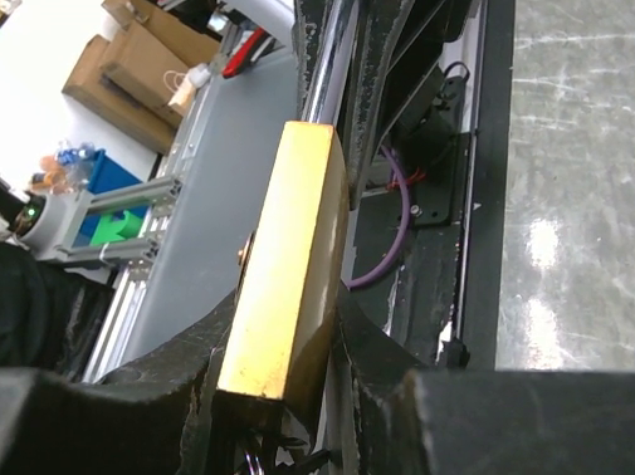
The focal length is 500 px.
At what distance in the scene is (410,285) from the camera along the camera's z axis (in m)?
0.504

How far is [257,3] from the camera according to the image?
0.437m

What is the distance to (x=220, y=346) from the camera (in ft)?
0.297

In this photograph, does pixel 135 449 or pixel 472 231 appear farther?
pixel 472 231

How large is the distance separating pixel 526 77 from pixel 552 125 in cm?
7.9

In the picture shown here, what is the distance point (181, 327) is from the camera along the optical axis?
2.239 feet

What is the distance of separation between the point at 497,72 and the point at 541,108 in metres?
0.085

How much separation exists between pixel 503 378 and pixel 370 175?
0.567 meters

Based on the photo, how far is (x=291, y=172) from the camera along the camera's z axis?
105mm

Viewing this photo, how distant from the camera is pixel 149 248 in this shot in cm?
79.3

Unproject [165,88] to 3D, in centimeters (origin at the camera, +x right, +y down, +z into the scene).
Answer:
(-73.8, -72.3, 236.2)

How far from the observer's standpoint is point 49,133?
2.219m

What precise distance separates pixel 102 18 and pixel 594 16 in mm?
2543

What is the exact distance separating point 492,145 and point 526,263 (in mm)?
148

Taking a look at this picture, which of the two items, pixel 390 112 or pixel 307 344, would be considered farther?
pixel 390 112

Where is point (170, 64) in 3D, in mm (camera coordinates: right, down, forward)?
(-725, -851, 2393)

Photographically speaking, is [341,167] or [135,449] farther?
[341,167]

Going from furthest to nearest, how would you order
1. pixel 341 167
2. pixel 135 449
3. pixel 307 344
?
pixel 341 167
pixel 307 344
pixel 135 449

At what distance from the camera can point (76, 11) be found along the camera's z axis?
2368 mm

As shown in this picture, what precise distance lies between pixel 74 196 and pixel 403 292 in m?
0.777

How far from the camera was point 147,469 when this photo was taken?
0.056 m

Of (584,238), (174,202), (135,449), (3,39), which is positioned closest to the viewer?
(135,449)

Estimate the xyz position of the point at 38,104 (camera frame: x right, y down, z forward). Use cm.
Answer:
(-127.1, -60.4, 219.8)
